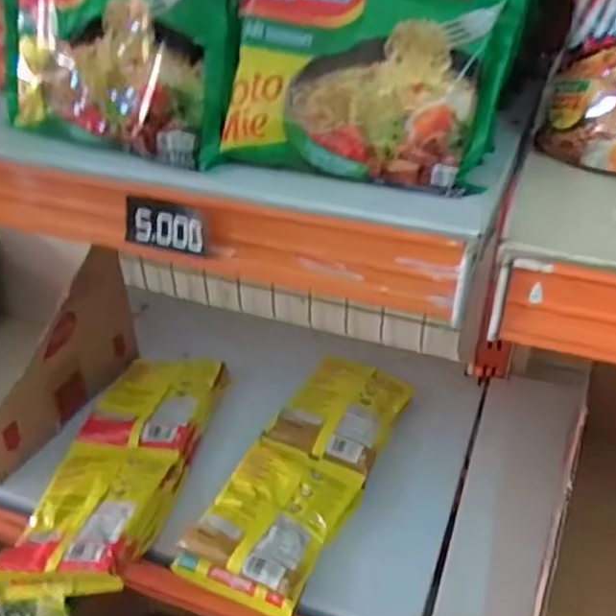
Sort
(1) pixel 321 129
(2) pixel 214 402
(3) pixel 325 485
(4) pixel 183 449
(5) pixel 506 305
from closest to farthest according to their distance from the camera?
(5) pixel 506 305
(1) pixel 321 129
(3) pixel 325 485
(4) pixel 183 449
(2) pixel 214 402

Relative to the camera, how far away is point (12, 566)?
0.522m

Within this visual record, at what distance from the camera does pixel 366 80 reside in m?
0.304

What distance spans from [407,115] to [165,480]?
1.365ft

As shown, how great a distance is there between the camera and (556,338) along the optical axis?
271mm

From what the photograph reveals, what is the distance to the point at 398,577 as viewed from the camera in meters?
0.535

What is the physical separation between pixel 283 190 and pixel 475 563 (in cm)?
37.7

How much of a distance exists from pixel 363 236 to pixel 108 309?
47.6 cm

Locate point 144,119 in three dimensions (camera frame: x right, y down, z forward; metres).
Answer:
(-0.082, -0.095, 0.331)

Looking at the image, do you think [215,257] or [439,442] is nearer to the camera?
[215,257]

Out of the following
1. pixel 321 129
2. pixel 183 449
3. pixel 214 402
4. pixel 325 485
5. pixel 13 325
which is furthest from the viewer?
pixel 13 325

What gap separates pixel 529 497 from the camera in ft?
1.861

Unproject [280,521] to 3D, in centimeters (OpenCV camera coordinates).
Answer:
(-2.2, 17.2, 51.8)

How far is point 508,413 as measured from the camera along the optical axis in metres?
0.676

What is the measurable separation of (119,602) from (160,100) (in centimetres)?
71.3

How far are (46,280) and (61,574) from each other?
422 millimetres

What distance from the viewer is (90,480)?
0.587 m

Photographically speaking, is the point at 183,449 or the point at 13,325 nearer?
the point at 183,449

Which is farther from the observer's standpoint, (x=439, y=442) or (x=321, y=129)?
(x=439, y=442)

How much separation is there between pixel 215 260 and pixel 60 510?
347mm

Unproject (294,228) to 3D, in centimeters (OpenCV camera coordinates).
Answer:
(-0.6, -3.7, 30.4)

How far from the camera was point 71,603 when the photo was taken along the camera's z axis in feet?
2.486

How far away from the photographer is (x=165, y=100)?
1.070 feet
